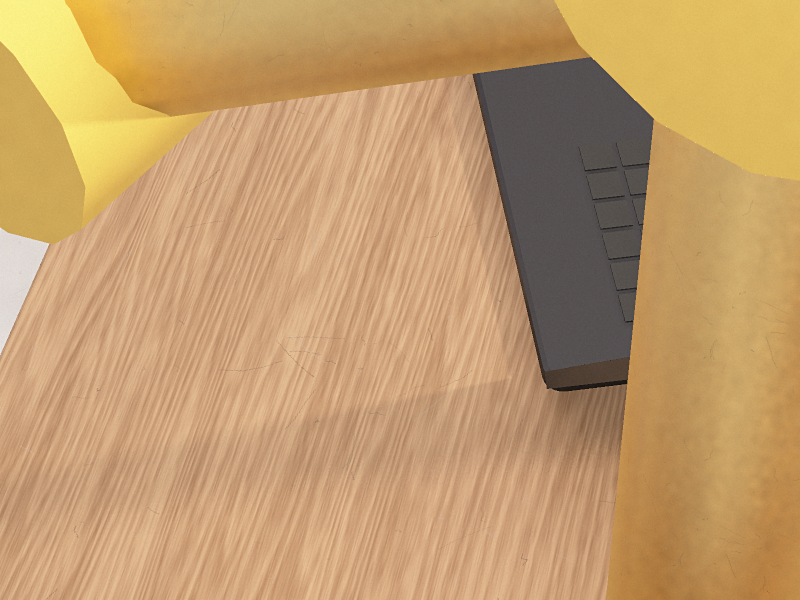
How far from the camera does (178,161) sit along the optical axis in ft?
3.435

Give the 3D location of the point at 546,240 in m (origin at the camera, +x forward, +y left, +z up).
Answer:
(0.999, -0.071, 0.029)

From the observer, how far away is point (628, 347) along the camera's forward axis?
95.9 cm

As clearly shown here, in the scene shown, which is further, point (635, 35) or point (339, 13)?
point (339, 13)

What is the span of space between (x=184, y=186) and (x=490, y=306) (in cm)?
16.9

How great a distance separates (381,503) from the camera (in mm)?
922

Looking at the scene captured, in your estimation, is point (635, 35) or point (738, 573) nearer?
point (635, 35)

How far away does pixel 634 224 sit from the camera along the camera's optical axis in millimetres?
1005

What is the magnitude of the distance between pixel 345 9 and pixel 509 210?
52.6cm

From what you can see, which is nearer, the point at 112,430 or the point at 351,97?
the point at 112,430

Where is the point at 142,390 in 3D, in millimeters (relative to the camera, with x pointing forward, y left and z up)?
(961, 120, -42)

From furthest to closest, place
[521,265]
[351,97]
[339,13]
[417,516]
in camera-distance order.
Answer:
[351,97]
[521,265]
[417,516]
[339,13]

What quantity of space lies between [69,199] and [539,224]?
44.6 centimetres

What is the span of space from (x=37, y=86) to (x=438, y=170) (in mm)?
499

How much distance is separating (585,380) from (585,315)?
13.0cm

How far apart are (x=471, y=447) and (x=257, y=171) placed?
0.197 metres

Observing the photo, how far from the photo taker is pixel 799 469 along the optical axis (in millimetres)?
528

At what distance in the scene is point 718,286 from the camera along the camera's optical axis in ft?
1.585

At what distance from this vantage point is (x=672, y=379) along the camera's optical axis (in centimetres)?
52.6

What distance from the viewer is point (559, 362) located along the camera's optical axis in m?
0.954

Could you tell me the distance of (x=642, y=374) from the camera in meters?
0.545

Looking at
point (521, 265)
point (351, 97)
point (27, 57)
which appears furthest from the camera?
point (351, 97)

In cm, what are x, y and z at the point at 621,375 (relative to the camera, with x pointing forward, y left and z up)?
(76.5, -8.2, -2.8)
